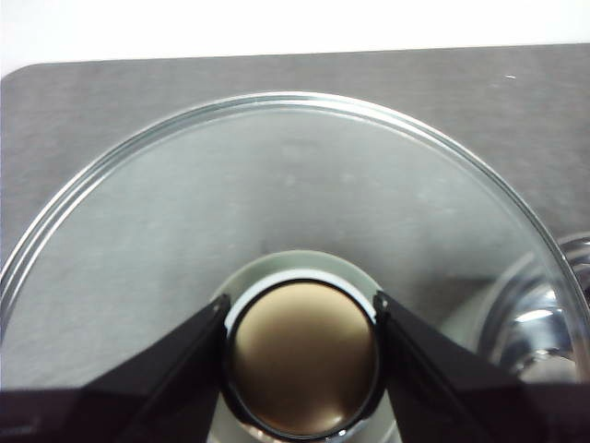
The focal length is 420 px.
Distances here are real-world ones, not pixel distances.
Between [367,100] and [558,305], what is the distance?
404 mm

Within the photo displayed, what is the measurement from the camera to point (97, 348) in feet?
1.251

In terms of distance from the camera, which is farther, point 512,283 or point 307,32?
point 307,32

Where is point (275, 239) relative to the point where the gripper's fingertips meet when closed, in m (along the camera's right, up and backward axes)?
(-0.029, 0.008, -0.314)

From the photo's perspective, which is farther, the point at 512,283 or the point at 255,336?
the point at 512,283

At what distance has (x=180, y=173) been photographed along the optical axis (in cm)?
47.9

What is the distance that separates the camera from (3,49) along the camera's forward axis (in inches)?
21.67

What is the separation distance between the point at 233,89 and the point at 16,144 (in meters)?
0.271

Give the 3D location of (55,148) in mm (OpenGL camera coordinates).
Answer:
(-294, 88, -503)

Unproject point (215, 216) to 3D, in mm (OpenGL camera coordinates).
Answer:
(-95, 6, -457)

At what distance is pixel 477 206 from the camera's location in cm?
44.1

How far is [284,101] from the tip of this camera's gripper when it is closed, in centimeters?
9.1

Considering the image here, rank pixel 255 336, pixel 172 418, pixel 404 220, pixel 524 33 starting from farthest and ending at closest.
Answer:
pixel 524 33, pixel 404 220, pixel 255 336, pixel 172 418

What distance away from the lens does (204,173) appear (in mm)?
480

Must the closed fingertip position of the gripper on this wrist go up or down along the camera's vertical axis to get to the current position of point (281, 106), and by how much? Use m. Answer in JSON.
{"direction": "up", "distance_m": 0.077}

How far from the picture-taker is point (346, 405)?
102mm

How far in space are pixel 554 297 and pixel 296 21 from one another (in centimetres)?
47.4

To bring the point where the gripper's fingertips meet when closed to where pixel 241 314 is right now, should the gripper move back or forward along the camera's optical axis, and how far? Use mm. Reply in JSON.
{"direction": "back", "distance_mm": 23}

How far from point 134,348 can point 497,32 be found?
1.849ft

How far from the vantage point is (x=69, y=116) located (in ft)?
1.732

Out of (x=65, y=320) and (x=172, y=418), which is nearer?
(x=172, y=418)

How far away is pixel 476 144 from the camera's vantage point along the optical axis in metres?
0.483

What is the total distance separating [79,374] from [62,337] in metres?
0.041

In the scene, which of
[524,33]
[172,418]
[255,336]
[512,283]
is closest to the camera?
[172,418]

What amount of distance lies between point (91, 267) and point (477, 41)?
0.540 m

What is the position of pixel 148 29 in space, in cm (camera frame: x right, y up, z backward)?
(-19.4, 24.4, -53.4)

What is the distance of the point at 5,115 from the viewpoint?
53.2cm
